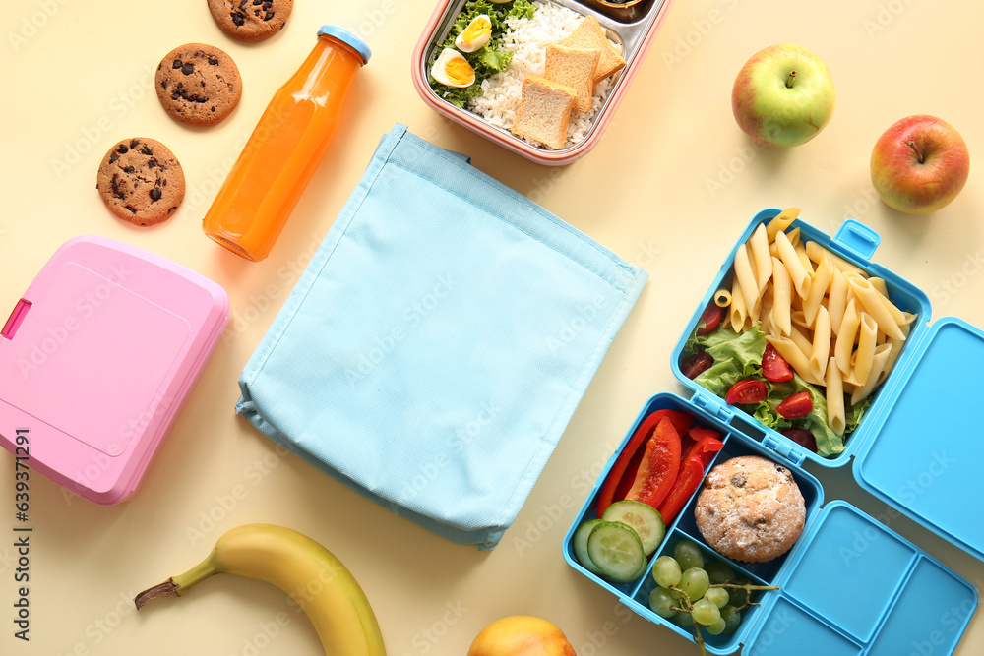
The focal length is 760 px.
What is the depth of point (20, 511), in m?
0.589
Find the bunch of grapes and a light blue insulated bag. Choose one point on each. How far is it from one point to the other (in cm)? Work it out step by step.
Bunch of grapes: pixel (699, 592), depth ≈ 52.3 cm
Light blue insulated bag: pixel (437, 343), depth ≈ 54.9 cm
Gap across the image ≈ 25.0 cm
Depth gap = 54.9 − 52.3 = 2.6 cm
Distance = √(gap across the image² + depth gap²) = √(25.0² + 2.6²) = 25.1 cm
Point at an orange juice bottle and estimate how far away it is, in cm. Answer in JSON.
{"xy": [286, 147], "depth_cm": 56.5}
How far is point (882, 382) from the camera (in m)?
0.545
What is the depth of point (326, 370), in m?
0.544
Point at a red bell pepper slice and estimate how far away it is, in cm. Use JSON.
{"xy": [631, 451], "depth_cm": 55.1}
